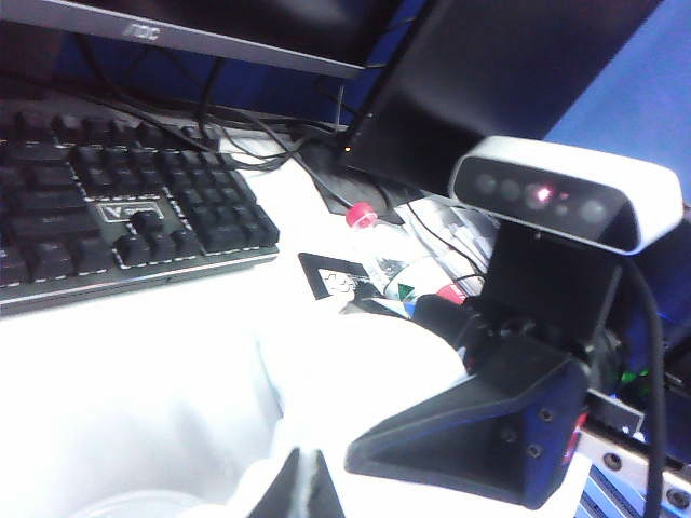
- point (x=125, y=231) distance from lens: 32.7 centimetres.
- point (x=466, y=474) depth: 17.9 centimetres.
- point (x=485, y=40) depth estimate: 54.6 centimetres.
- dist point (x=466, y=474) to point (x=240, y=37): 34.2 centimetres.
